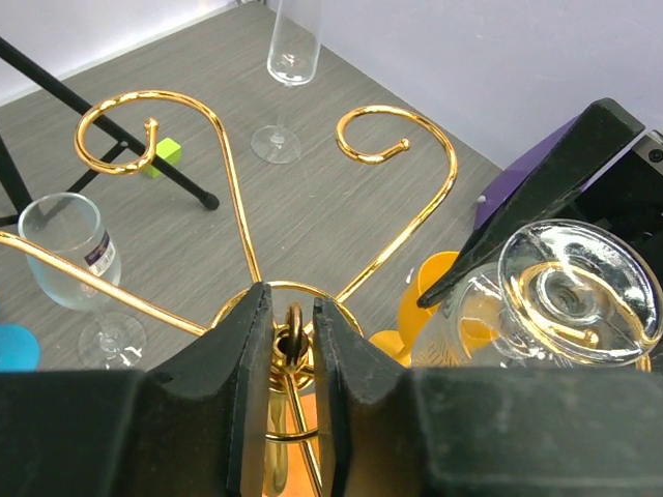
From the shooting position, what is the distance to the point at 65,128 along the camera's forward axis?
573 millimetres

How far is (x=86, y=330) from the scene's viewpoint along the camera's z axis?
0.444 m

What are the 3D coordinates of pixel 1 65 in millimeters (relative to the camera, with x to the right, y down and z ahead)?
(-435, -241, 555)

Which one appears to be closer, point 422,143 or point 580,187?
point 580,187

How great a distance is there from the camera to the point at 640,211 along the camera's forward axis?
0.714ft

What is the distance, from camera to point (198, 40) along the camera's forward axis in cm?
73.5

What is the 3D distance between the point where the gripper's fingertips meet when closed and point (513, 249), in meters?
0.085

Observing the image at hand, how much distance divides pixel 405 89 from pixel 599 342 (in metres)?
0.698

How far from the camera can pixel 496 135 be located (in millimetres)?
746

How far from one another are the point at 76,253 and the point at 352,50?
0.678 metres

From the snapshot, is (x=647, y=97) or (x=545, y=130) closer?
(x=647, y=97)

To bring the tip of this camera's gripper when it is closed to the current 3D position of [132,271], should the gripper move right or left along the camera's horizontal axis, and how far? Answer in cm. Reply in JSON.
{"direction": "left", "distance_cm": 21.2}

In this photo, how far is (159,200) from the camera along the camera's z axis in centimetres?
54.9

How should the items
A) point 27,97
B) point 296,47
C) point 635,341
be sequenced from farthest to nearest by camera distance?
point 27,97, point 296,47, point 635,341

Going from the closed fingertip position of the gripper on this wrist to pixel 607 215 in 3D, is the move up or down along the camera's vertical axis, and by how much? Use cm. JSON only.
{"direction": "up", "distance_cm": 3.5}

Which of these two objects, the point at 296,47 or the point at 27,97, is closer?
the point at 296,47

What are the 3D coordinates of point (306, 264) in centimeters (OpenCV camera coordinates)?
(-3.2, 2.0, 55.2)

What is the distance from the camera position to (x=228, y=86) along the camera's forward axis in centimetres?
69.1

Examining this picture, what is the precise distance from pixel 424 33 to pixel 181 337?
599mm

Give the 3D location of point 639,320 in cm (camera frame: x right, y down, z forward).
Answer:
(10.1, 2.4, 15.3)

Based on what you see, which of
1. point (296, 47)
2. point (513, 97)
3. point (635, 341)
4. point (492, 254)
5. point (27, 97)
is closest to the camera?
point (635, 341)

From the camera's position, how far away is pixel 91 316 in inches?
17.83

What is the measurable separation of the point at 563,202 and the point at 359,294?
35.1 centimetres

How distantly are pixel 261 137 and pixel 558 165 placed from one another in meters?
0.498

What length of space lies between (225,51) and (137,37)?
0.141 m

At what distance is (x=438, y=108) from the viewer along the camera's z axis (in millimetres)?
772

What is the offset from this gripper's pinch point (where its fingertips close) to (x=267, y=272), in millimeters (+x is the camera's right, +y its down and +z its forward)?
(-63, 10, 384)
